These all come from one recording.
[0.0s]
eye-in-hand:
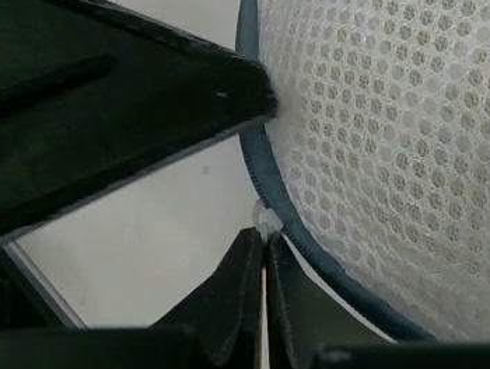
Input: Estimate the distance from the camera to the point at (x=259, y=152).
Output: 14.6 cm.
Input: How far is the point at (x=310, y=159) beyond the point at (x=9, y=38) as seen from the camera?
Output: 3.2 cm.
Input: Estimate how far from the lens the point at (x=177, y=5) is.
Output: 35.4 cm.
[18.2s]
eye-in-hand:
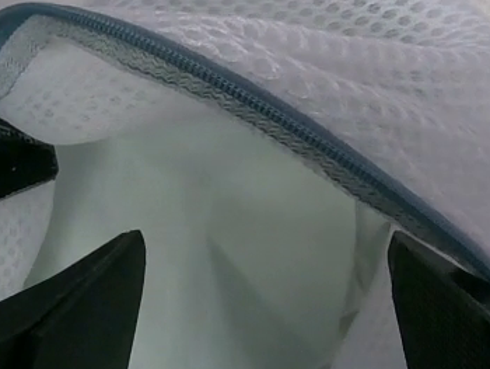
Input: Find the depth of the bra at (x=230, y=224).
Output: 21.2 cm.
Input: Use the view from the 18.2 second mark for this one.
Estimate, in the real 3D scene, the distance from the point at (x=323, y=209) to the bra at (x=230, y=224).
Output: 3.7 cm.
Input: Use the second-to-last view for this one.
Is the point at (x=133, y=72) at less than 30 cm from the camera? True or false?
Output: True.
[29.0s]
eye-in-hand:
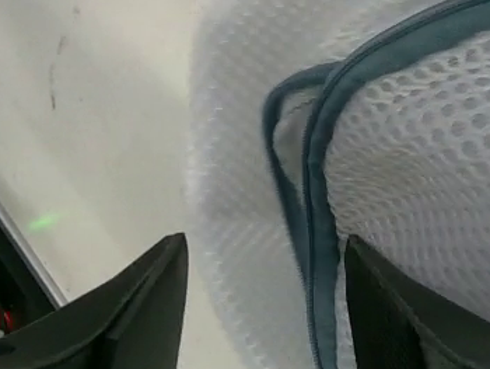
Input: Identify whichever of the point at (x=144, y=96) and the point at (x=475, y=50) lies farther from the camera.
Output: The point at (x=144, y=96).
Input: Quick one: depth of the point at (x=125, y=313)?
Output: 9.2 cm.
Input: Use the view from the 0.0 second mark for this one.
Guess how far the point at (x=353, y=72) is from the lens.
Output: 12.6 cm.
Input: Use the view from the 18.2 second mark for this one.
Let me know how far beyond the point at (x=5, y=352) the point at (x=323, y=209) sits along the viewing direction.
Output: 12.3 cm.
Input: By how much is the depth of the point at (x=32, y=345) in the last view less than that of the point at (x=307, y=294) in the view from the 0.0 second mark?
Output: 2.3 cm.
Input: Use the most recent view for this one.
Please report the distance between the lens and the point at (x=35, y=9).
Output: 26.4 cm.
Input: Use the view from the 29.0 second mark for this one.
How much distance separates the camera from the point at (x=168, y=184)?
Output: 23.4 cm.
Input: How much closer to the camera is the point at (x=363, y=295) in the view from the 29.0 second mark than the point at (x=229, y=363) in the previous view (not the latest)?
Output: 9.6 cm.
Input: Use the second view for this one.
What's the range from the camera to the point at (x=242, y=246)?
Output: 21.1 cm.
